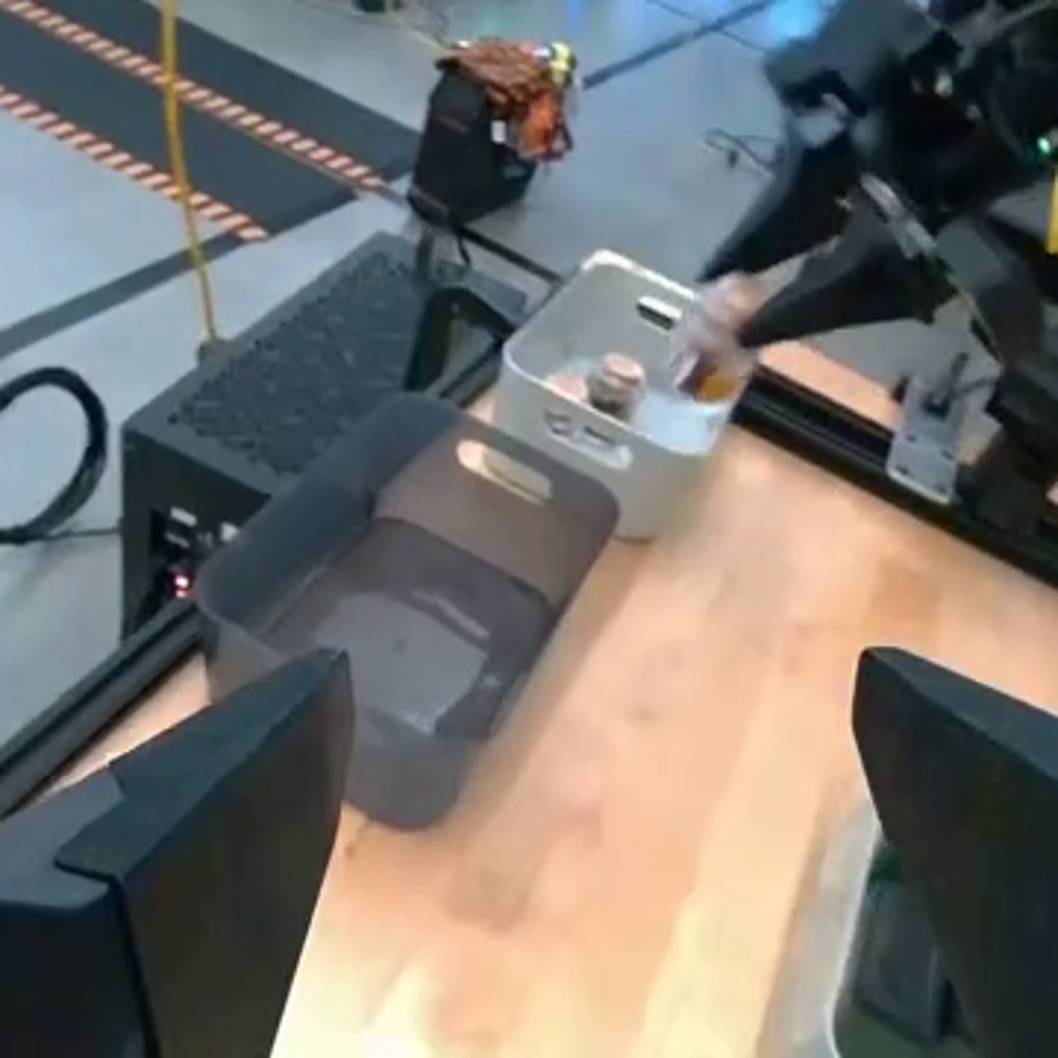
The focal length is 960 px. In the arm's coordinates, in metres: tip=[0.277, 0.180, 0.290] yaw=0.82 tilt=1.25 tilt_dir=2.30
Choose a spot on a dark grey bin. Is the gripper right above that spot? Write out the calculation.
Dark grey bin: at (404, 615)
Going straight down, the gripper lands: below the picture
Offset right in the picture: about 0.001 m
Offset up in the picture: about 0.295 m
Picture right, in the arm's axes = (cos(yaw), sin(yaw)) = (cos(0.82), sin(0.82)) = (0.682, 0.731)
Picture up, in the arm's axes = (-sin(yaw), cos(yaw)) = (-0.731, 0.682)
Move = offset right * picture right + offset up * picture up = 0.001 * (0.682, 0.731) + 0.295 * (-0.731, 0.682) = (-0.215, 0.202) m
Goal = tip + move = (0.277, 0.180) + (-0.215, 0.202) = (0.062, 0.382) m
Distance to move = sqrt((-0.215)^2 + 0.202^2) = 0.295 m
Lined up (within 0.02 m)? 0.295 >= 0.02, so no
